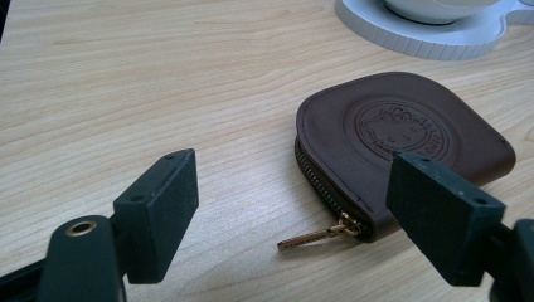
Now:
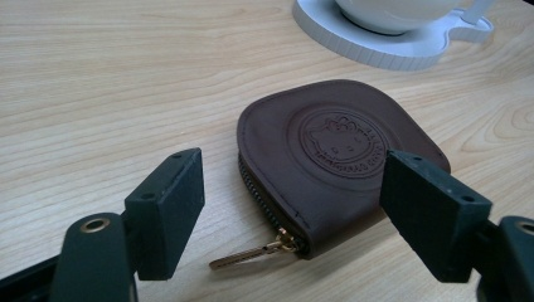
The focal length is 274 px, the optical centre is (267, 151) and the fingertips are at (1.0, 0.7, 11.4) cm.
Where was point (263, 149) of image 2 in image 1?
[322, 139]
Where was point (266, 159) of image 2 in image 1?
[325, 148]
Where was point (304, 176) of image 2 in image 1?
[363, 164]
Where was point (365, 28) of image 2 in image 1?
[412, 19]
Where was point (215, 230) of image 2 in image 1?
[279, 215]
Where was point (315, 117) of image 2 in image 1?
[369, 109]
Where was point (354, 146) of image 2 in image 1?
[411, 135]
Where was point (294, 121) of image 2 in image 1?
[349, 113]
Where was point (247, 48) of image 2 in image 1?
[294, 47]
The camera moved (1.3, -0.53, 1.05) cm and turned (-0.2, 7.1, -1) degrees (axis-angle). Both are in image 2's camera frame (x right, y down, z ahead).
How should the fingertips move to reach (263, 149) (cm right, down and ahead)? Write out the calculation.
Match in image 1: (322, 139)
Lens distortion: small
With the camera's turn undone = (322, 139) rotated by (0.2, -7.1, 1) degrees = (288, 139)
Parallax in x = 288 - 263 = 25 px
Pixels from centre = 288 - 267 = 21 px
Depth = (focal length * move right - pixels from centre * move ahead) / parallax = (274 * 1.3 - 21 * 1.05) / 25 = (356.2 - 22.05) / 25 = 334.15 / 25 = 13.4 cm
Right of the camera = (x - centre x) * depth / focal length = (263 - 267) * 13.4 / 274 = -0.2 cm
Down from the camera = (y - centre y) * depth / focal length = (149 - 151) * 13.4 / 274 = -0.1 cm
Offset = (right, down, depth) - fingertips = (-0.2, -0.1, 13.4) - (1.0, 0.7, 11.4) = (-1.2, -0.8, 2.0) cm
Would the fingertips close on that exact spot? no
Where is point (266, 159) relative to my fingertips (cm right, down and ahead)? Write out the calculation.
Match in image 1: (325, 148)
Lens distortion: small
With the camera's turn undone = (325, 148) rotated by (0.2, -7.1, 1) degrees = (290, 148)
Parallax in x = 290 - 266 = 24 px
Pixels from centre = 290 - 267 = 23 px
Depth = (focal length * move right - pixels from centre * move ahead) / parallax = (274 * 1.3 - 23 * 1.05) / 24 = (356.2 - 24.15) / 24 = 332.05 / 24 = 13.8 cm
Right of the camera = (x - centre x) * depth / focal length = (266 - 267) * 13.8 / 274 = -0.1 cm
Down from the camera = (y - centre y) * depth / focal length = (159 - 151) * 13.8 / 274 = 0.4 cm
Offset = (right, down, depth) - fingertips = (-0.1, 0.4, 13.8) - (1.0, 0.7, 11.4) = (-1.1, -0.3, 2.4) cm
Would the fingertips close on that exact spot? no
